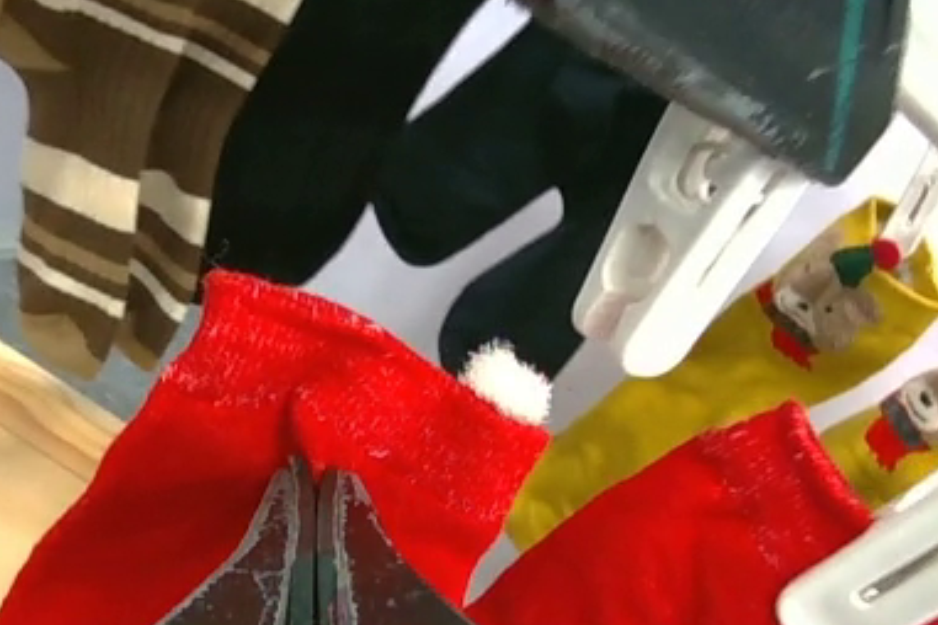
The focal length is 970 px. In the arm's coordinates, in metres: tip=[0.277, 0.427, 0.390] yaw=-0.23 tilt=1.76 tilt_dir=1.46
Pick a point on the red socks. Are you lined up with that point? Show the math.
Red socks: at (264, 436)
Spot straight below the gripper: (320, 498)
Gap right in the image ≈ -0.011 m
Gap up in the image ≈ 0.005 m
Image right, in the arm's axes = (cos(yaw), sin(yaw)) = (cos(-0.23), sin(-0.23)) = (0.974, -0.228)
Image up, in the arm's axes = (-sin(yaw), cos(yaw)) = (0.228, 0.974)
Move = gap right × image right + gap up × image up = -0.011 × (0.974, -0.228) + 0.005 × (0.228, 0.974) = (-0.010, 0.007) m
New position = tip + move = (0.277, 0.427) + (-0.010, 0.007) = (0.267, 0.434) m
Length of the move = √((-0.010)² + 0.007²) = 0.012 m
Lined up (within 0.02 m)? 0.012 < 0.02, so yes
